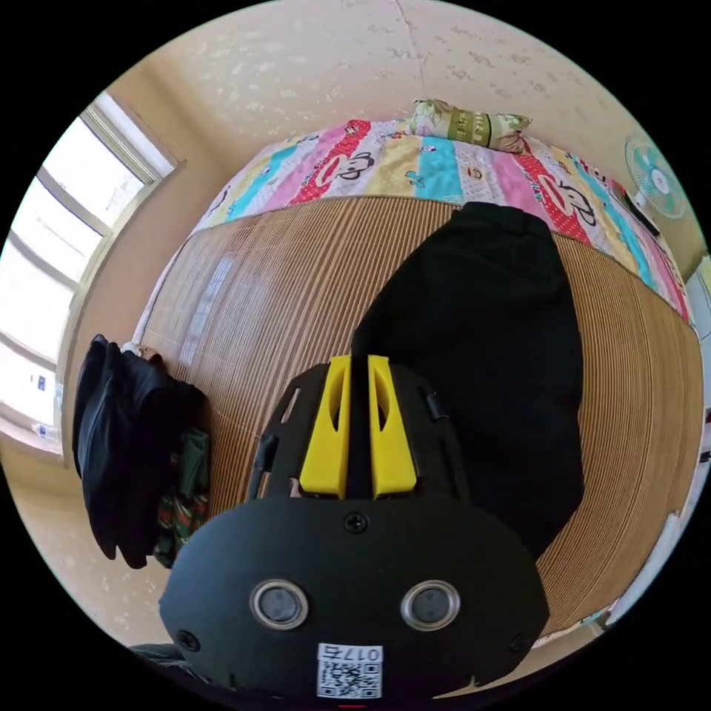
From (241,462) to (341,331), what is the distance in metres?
0.294

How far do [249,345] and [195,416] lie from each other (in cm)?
21.3

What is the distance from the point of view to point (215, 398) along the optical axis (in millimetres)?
379

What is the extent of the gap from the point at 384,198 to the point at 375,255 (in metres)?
0.210

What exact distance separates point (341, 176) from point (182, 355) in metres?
0.722

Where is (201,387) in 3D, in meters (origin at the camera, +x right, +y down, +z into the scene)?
(-0.350, 0.057, 0.404)

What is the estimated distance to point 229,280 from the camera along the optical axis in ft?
1.583

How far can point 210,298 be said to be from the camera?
48.9cm

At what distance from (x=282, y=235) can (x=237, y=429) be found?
480 millimetres

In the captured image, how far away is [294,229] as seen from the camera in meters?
0.466

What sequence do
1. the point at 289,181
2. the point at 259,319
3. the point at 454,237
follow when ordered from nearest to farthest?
the point at 454,237 → the point at 259,319 → the point at 289,181

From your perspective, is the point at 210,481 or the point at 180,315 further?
the point at 180,315

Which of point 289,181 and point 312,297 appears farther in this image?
point 289,181

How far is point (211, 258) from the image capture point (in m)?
0.569

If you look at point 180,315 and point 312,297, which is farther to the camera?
point 180,315

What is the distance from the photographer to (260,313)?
0.403 m

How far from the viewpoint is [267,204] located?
57.2 cm

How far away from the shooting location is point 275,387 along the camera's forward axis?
1.118 feet

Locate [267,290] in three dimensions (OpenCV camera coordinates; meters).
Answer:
(-0.186, -0.158, 0.418)

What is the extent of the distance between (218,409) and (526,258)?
0.625 meters

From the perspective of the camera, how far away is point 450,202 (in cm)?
36.9

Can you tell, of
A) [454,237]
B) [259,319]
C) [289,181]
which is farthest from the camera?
[289,181]

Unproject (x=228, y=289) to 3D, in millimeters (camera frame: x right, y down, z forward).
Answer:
(-326, -191, 470)
